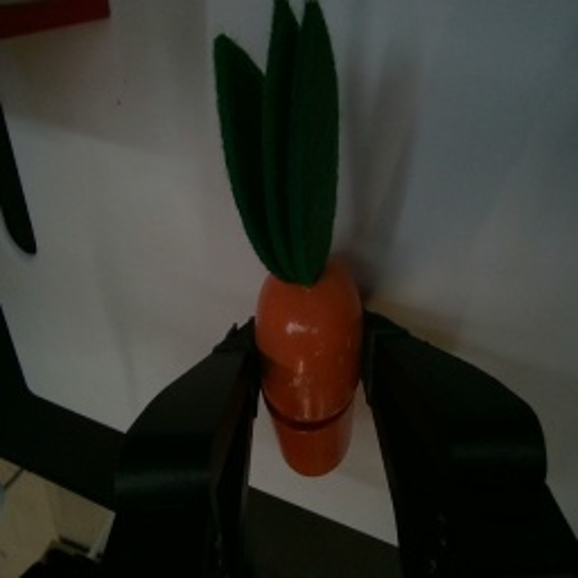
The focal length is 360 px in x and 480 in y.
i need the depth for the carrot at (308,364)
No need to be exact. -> Approximately 0.12 m
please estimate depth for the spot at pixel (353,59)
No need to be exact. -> Approximately 0.13 m
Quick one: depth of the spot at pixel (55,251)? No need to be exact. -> Approximately 0.23 m
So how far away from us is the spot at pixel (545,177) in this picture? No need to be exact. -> Approximately 0.12 m
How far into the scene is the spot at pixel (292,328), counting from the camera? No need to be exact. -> Approximately 0.12 m
